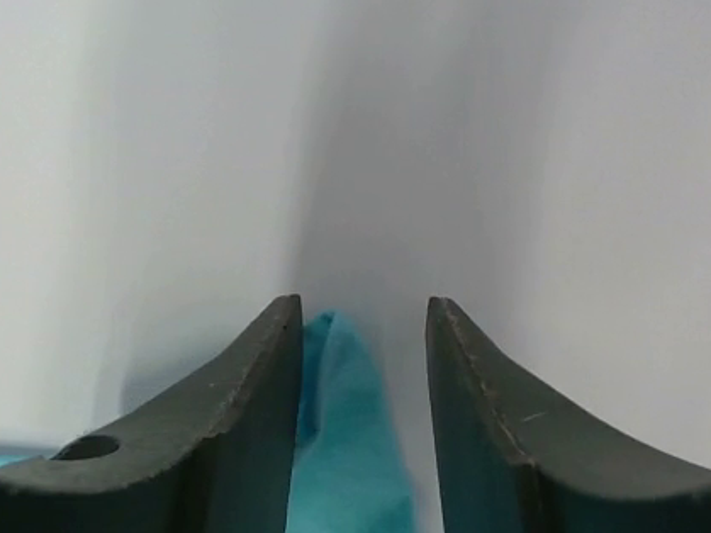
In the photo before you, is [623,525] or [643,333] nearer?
[623,525]

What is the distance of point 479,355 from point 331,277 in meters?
0.080

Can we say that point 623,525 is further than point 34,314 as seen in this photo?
No

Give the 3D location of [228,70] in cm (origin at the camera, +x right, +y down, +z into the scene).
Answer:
(-3.5, -5.5, 18.6)

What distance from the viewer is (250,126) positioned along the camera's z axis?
0.185 m

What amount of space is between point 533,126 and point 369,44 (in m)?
0.050

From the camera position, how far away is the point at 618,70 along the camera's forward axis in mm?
172

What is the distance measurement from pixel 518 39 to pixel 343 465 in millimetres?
121

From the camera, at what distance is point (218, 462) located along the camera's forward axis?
76mm

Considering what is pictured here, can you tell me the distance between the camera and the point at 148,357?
0.608ft

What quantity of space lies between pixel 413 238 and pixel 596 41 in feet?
0.226

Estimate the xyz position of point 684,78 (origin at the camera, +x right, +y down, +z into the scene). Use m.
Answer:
(0.086, -0.049, 0.172)

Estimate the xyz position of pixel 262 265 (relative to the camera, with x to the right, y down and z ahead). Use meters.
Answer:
(-0.026, -0.001, 0.185)

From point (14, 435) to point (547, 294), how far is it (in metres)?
0.158

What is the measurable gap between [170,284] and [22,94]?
6.7cm

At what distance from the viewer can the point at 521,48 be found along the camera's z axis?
0.174 meters

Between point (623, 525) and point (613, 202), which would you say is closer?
point (623, 525)

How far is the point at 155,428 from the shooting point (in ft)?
0.272

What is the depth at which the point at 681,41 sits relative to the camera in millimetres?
169

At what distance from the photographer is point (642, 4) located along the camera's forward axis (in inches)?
6.58

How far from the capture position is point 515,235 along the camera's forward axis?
0.590 ft
